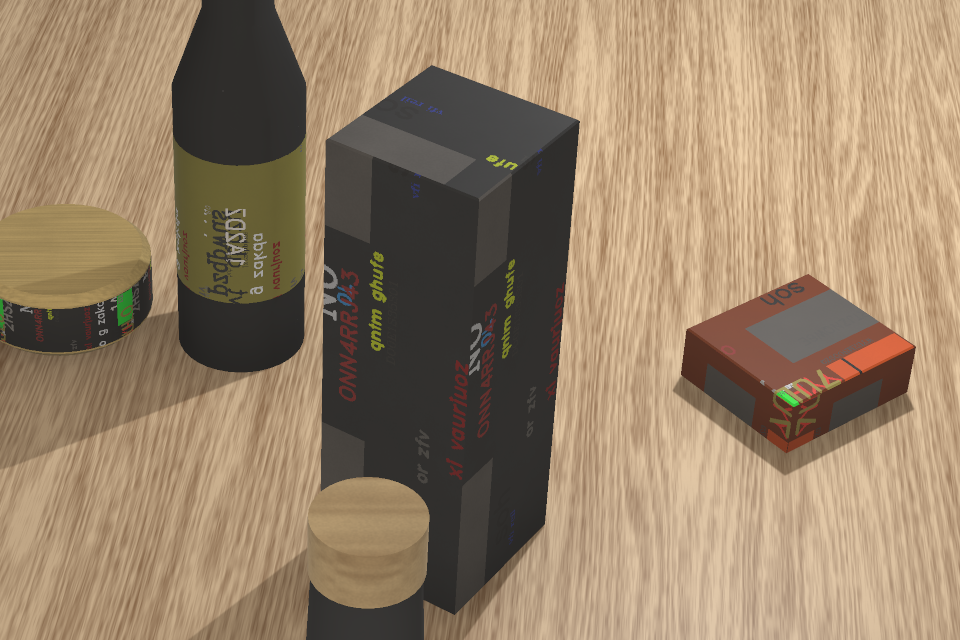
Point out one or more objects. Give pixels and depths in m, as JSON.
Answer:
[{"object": "box", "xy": [448, 312], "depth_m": 0.918}]

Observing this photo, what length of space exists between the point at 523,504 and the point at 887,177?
0.375m

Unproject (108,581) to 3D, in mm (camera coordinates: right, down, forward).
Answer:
(-156, 110, 1010)

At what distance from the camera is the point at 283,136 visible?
106.5cm

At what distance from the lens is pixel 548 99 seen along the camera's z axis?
134.7 cm

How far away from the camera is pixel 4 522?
1.037 m

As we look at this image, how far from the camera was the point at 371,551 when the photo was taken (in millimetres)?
582

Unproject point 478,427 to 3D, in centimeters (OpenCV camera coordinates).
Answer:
(-0.1, 4.3, 95.4)

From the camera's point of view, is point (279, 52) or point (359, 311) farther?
point (279, 52)

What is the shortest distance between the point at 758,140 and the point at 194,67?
1.277 ft

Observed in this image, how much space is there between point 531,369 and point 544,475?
7.1 centimetres

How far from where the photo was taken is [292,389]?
3.682ft

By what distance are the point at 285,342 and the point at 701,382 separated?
0.646 feet

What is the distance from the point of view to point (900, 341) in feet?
3.702

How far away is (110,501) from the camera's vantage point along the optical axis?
41.40 inches

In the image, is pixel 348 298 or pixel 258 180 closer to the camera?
pixel 348 298

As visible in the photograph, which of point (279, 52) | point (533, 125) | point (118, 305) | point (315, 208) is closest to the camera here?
point (533, 125)

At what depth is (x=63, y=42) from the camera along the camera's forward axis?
4.500 ft
